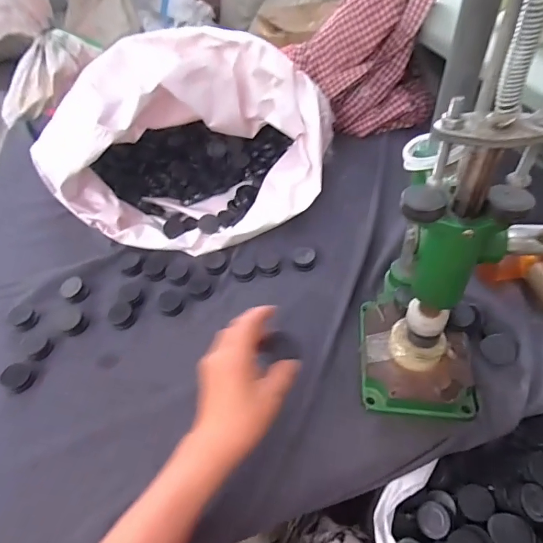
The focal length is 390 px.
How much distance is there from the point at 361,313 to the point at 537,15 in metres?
0.361

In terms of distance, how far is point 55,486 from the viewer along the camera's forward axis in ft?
1.299

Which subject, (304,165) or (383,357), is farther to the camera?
(304,165)

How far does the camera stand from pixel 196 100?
0.563 m

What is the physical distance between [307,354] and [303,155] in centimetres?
32.1

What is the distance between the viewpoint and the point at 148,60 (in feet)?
1.795

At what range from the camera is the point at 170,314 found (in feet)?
1.771

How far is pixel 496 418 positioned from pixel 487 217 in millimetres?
243

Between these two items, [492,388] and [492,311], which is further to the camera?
[492,311]

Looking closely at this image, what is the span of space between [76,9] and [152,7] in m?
0.432

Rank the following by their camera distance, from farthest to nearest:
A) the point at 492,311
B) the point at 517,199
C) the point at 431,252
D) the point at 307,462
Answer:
the point at 492,311, the point at 307,462, the point at 431,252, the point at 517,199

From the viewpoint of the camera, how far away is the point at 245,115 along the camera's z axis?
2.025ft

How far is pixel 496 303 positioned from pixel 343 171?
0.372 meters

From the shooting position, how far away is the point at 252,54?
1.742 feet

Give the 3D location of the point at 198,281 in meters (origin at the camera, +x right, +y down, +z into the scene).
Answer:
(-0.107, 0.014, 0.576)

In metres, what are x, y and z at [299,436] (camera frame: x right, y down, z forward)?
(0.029, 0.173, 0.414)

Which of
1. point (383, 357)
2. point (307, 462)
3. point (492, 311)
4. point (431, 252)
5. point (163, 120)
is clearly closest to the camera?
point (431, 252)

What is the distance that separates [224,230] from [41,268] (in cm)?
31.5

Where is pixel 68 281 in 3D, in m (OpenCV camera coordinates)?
(-0.295, 0.014, 0.572)

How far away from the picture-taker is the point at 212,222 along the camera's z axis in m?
0.611

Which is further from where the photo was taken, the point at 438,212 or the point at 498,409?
the point at 498,409

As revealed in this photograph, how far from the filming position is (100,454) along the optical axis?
1.363 feet

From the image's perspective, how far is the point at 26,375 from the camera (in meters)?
0.482
